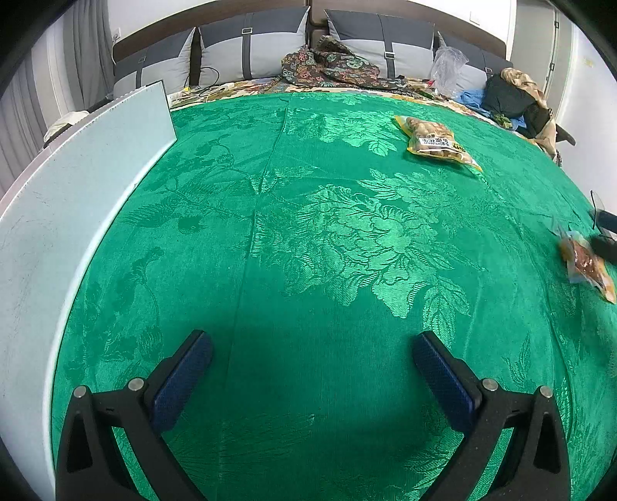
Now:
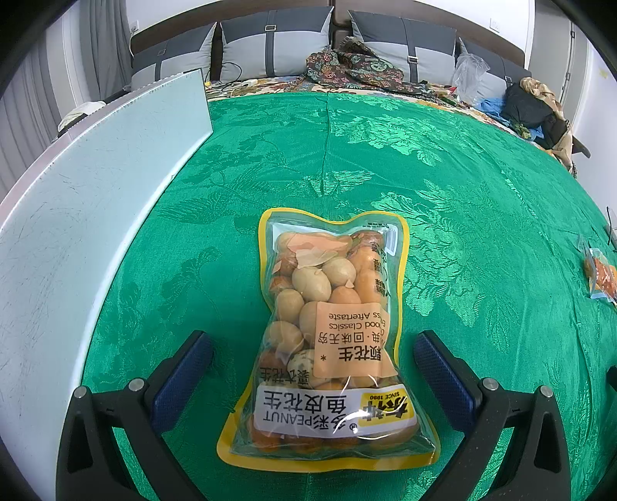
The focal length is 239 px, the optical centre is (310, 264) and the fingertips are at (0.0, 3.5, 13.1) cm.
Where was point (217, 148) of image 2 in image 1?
[176, 155]
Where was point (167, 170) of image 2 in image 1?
[130, 179]
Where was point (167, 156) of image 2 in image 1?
[129, 166]
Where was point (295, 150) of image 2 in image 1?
[244, 152]
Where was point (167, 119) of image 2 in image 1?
[128, 133]
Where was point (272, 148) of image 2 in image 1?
[224, 151]
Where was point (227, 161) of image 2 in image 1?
[183, 167]
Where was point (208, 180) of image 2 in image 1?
[164, 186]
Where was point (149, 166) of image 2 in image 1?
[112, 178]
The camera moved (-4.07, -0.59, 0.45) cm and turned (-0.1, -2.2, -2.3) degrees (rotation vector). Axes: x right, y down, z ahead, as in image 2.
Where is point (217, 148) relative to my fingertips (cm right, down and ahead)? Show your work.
In image 1: (176, 155)
Lens distortion: too large to triangulate
Depth by eye: about 23.9 cm
Right of the camera: about -10.9 cm
Down from the camera: about -13.4 cm
Offset = (right, down, depth) - fingertips = (-10.9, -13.4, 23.9) - (0.0, 3.5, 13.1) = (-10.9, -16.9, 10.8) cm
Between the fingers? no
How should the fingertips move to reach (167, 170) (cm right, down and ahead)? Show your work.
In image 1: (130, 179)
Lens distortion: too large to triangulate
Depth by eye: about 19.3 cm
Right of the camera: about -14.3 cm
Down from the camera: about -9.4 cm
Offset = (right, down, depth) - fingertips = (-14.3, -9.4, 19.3) - (0.0, 3.5, 13.1) = (-14.3, -12.9, 6.2) cm
Between the fingers? no
